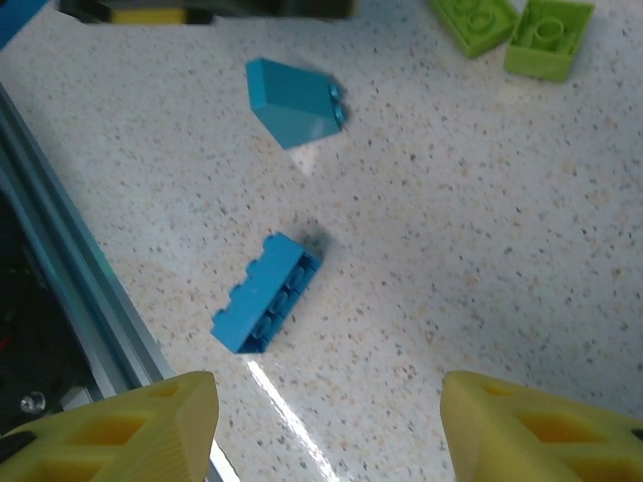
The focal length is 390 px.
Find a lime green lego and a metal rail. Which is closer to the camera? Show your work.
Lime green lego: pixel (548, 34), depth ≈ 20.3 cm
Metal rail: pixel (126, 360), depth ≈ 25.3 cm
Depths: 20.3 < 25.3
Answer: lime green lego
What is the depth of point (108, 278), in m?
0.272
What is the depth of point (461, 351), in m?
0.193
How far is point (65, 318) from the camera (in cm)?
27.2
